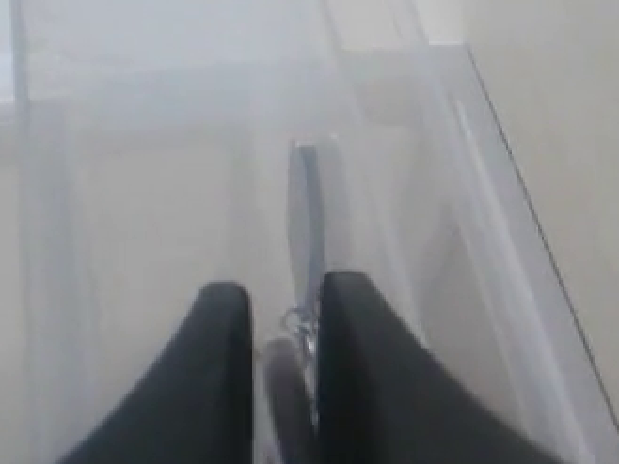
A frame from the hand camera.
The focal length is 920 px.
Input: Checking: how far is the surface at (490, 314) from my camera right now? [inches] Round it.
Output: 14 inches
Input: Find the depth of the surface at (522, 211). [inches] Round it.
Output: 13 inches
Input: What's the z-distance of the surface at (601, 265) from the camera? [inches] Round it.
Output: 11 inches
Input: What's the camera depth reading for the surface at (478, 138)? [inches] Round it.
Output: 14 inches
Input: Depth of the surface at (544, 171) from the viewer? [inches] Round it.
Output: 12 inches
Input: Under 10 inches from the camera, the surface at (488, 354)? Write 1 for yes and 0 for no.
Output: 0
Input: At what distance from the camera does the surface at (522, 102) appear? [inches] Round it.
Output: 12 inches
